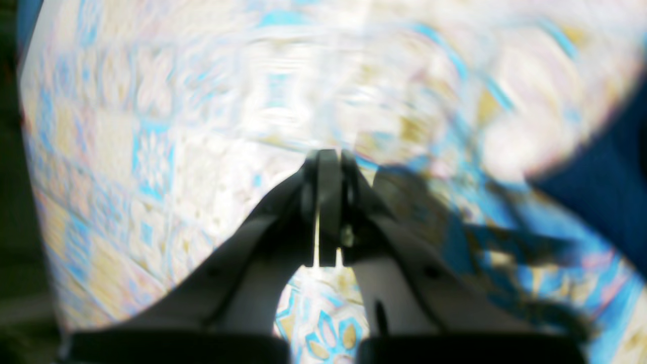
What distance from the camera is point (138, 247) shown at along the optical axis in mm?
347

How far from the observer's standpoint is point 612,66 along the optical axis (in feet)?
0.378

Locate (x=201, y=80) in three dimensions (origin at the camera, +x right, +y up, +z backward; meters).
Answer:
(-0.121, 0.100, -0.261)

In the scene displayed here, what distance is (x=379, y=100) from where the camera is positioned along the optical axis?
17.2 cm

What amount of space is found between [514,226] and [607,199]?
0.124 feet

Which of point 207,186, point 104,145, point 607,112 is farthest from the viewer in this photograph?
point 104,145

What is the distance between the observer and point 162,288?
1.051 ft

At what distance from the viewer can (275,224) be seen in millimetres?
79

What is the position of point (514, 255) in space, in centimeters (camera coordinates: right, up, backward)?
(9.6, -3.6, -14.0)

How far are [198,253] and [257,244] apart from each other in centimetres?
23.9

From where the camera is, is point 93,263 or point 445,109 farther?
point 93,263

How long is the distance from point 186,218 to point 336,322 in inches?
7.46

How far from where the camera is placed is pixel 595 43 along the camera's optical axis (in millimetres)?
117

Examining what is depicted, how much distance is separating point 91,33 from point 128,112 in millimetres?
174

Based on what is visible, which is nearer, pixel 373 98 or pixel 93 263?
pixel 373 98

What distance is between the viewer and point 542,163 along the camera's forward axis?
132 millimetres

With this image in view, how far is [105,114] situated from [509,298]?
50.6 cm

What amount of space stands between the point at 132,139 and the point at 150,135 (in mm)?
49

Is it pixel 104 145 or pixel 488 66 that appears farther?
pixel 104 145

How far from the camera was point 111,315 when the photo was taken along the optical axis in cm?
41.1

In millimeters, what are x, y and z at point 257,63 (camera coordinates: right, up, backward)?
(-58, 99, -222)

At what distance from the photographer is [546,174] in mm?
131

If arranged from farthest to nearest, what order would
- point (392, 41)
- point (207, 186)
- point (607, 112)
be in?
point (207, 186) > point (392, 41) > point (607, 112)
